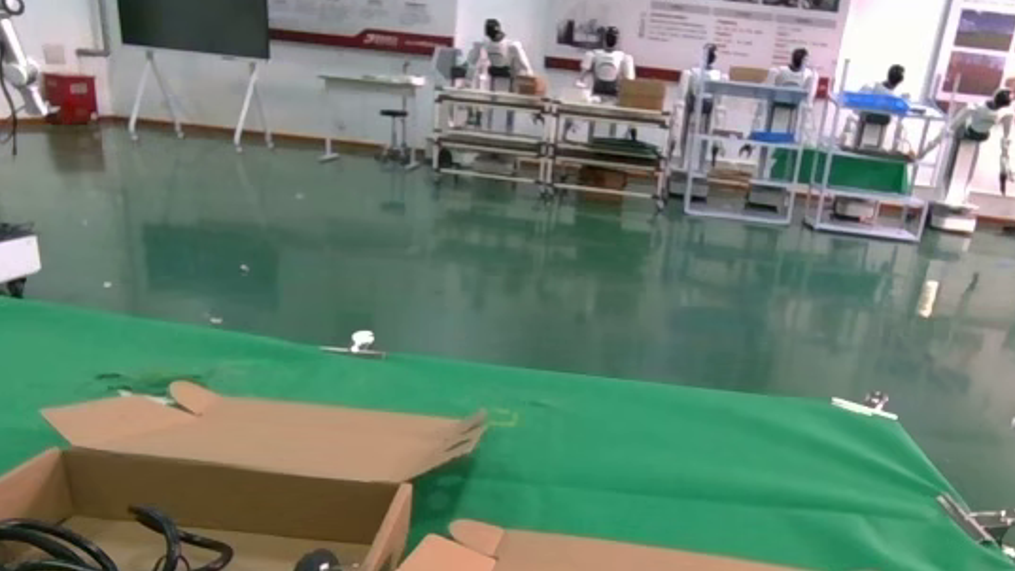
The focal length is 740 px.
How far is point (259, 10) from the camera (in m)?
6.09
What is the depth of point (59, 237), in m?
4.08
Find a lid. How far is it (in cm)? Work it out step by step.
Position in the image: (310, 441)
Endpoints: (48, 408), (469, 452)
Size in the image = sqrt((469 - 48)^2 + (452 - 408)^2) = 423 px
True size: about 31.5 cm
Distance from the camera = focal length * true size / size in the image = 740 * 31.5 / 423 = 55.1 cm
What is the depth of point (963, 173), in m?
6.26
